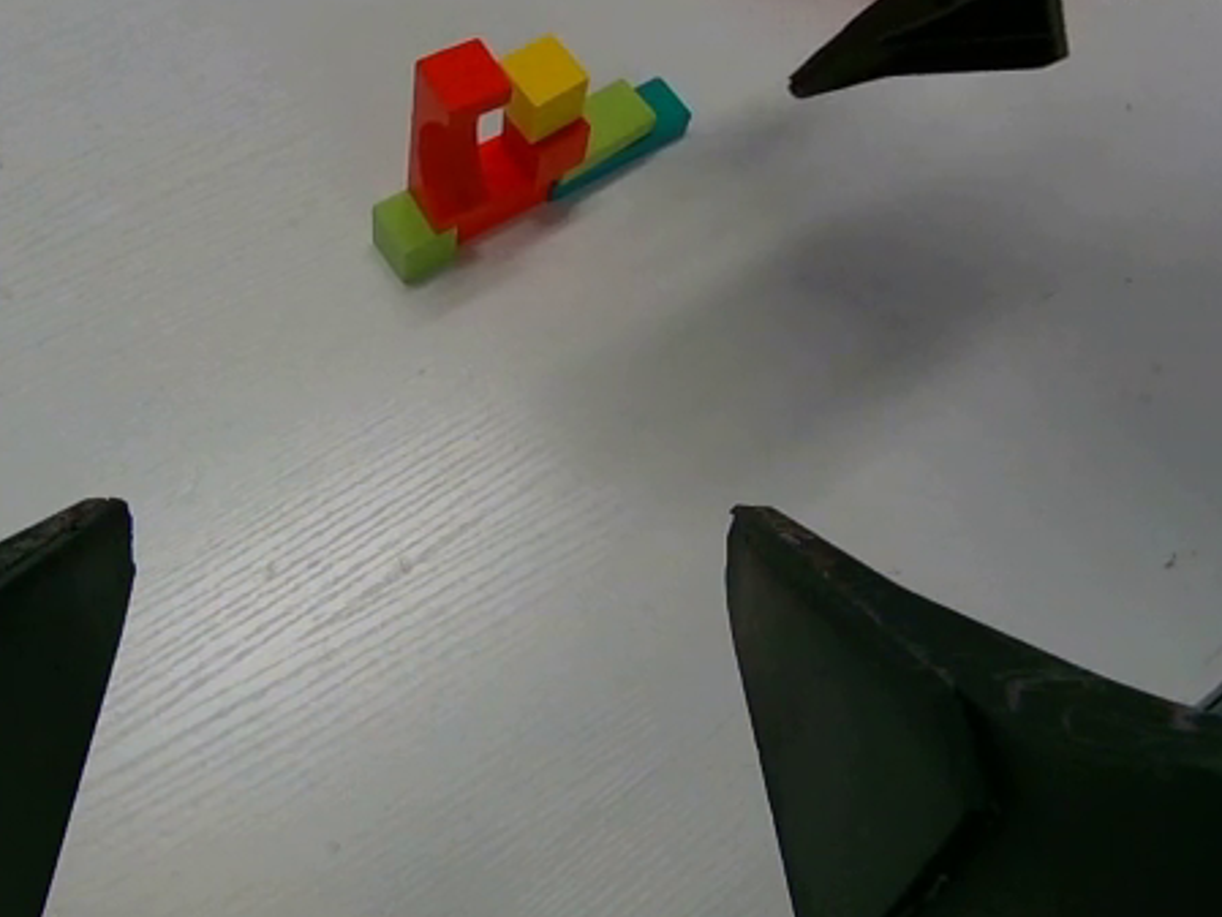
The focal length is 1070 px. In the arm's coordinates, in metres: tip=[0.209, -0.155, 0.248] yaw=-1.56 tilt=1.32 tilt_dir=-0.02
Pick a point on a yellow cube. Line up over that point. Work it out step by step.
Yellow cube: pixel (545, 72)
Going straight down, the gripper lands at: (373, 745)
Error right in the picture ≈ 0.051 m
Error up in the picture ≈ 0.229 m
Picture right, in the arm's axes = (cos(yaw), sin(yaw)) = (cos(-1.56), sin(-1.56)) = (0.011, -1.000)
Picture up, in the arm's axes = (-sin(yaw), cos(yaw)) = (1.000, 0.011)
Move = error right * picture right + error up * picture up = 0.051 * (0.011, -1.000) + 0.229 * (1.000, 0.011) = (0.230, -0.048) m
Target = tip + move = (0.209, -0.155) + (0.230, -0.048) = (0.439, -0.203) m
Length of the move = sqrt(0.230^2 + (-0.048)^2) = 0.235 m
Lined up to begin with (within 0.02 m)? 0.235 >= 0.02, so no
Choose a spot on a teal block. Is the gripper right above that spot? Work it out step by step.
Teal block: pixel (673, 112)
Going straight down, the gripper lands at: (373, 745)
Error right in the picture ≈ 0.119 m
Error up in the picture ≈ 0.265 m
Picture right, in the arm's axes = (cos(yaw), sin(yaw)) = (cos(-1.56), sin(-1.56)) = (0.011, -1.000)
Picture up, in the arm's axes = (-sin(yaw), cos(yaw)) = (1.000, 0.011)
Move = error right * picture right + error up * picture up = 0.119 * (0.011, -1.000) + 0.265 * (1.000, 0.011) = (0.266, -0.116) m
Target = tip + move = (0.209, -0.155) + (0.266, -0.116) = (0.475, -0.271) m
Length of the move = sqrt(0.266^2 + (-0.116)^2) = 0.290 m
Lined up (within 0.02 m)? 0.290 >= 0.02, so no
